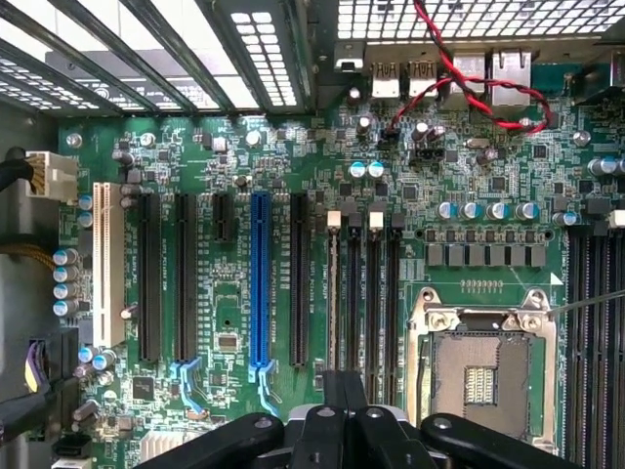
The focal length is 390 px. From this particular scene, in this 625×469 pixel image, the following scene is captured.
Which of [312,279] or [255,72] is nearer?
[255,72]

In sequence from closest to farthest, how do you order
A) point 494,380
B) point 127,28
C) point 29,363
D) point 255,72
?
point 127,28 < point 255,72 < point 29,363 < point 494,380

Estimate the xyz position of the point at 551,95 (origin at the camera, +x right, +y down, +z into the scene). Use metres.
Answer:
(0.123, -0.074, 0.196)

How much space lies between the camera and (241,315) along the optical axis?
209 mm

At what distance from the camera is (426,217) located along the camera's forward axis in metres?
0.203

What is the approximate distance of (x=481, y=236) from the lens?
200mm

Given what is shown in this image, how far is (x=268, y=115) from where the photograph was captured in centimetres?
20.7

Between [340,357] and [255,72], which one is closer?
[255,72]

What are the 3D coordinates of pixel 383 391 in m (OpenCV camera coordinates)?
(0.038, 0.081, 0.204)

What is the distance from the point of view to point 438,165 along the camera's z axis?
202 mm

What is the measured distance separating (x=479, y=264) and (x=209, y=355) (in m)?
0.151

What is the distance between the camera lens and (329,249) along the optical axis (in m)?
0.205

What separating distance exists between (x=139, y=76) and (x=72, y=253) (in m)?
0.105

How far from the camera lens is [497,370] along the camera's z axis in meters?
0.200

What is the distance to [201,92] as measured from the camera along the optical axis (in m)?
0.181

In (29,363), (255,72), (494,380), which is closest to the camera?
(255,72)

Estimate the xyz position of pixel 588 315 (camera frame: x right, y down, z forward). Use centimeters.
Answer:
(14.4, 4.0, 19.8)

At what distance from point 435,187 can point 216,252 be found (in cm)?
12.2

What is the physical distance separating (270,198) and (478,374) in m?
0.144

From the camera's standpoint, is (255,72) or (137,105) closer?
(255,72)

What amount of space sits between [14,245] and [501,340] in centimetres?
25.4

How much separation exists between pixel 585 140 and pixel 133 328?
26.1cm

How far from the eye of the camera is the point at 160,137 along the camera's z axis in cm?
21.0
